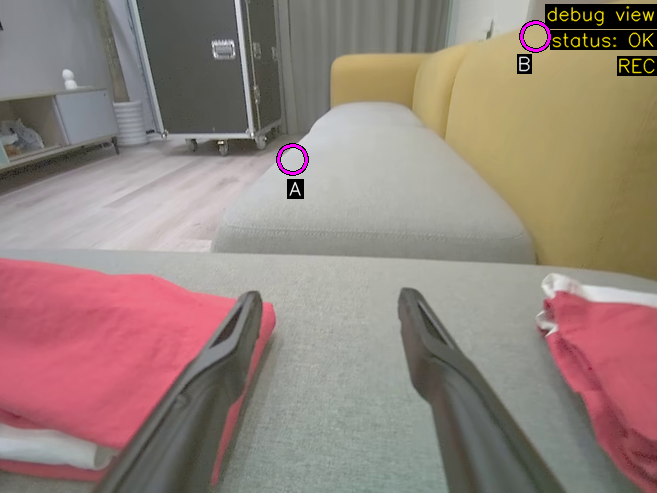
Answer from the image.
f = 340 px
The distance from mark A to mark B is 591 millimetres.
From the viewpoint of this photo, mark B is 726 millimetres away.
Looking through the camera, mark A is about 887 millimetres away.
